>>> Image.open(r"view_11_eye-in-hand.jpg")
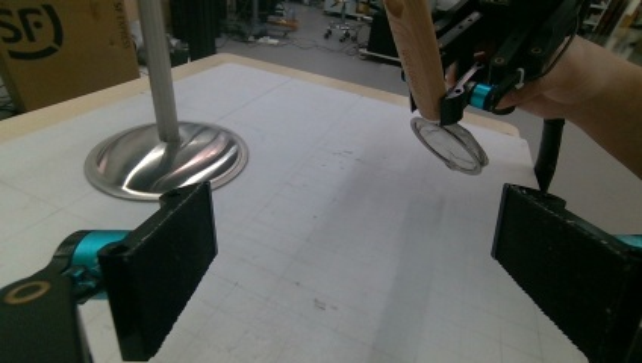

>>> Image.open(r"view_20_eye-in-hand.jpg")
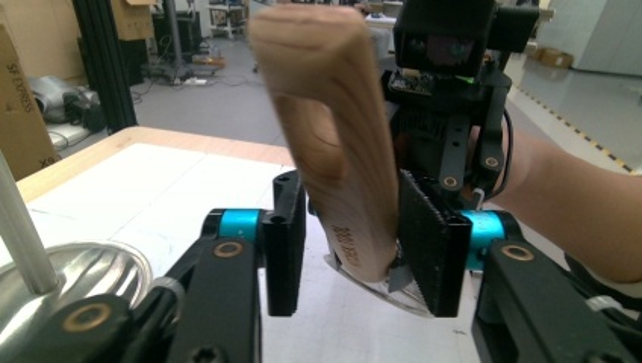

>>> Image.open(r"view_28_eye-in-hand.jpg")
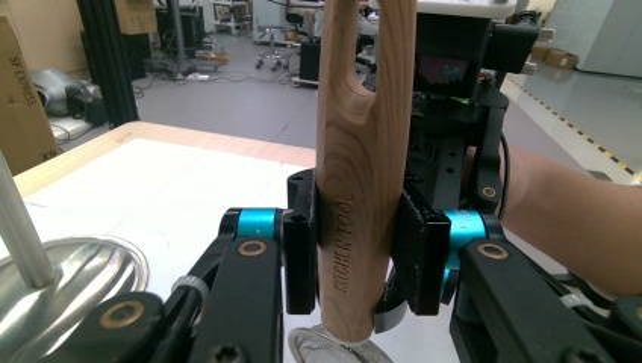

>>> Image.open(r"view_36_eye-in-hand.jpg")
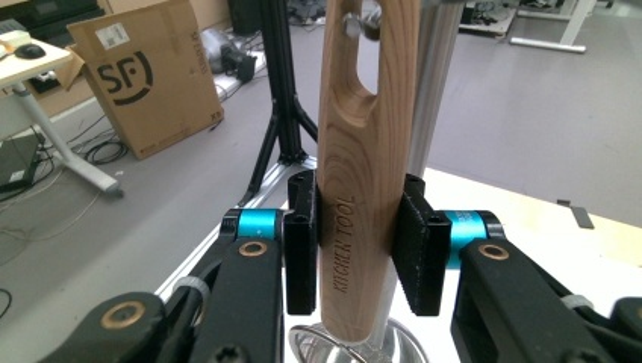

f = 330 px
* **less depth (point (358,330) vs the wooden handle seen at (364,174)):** wooden handle seen at (364,174)
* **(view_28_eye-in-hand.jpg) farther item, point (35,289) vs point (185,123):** point (185,123)
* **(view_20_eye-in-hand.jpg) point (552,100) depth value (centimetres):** 322
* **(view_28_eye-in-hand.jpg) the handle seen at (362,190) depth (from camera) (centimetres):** 9
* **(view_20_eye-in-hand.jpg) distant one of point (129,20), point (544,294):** point (129,20)
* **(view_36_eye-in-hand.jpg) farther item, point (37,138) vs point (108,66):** point (37,138)
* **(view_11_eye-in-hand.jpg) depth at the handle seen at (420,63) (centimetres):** 18
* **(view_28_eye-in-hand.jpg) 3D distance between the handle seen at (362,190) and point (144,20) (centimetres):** 359
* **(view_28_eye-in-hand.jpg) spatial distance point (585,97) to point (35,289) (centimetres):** 452
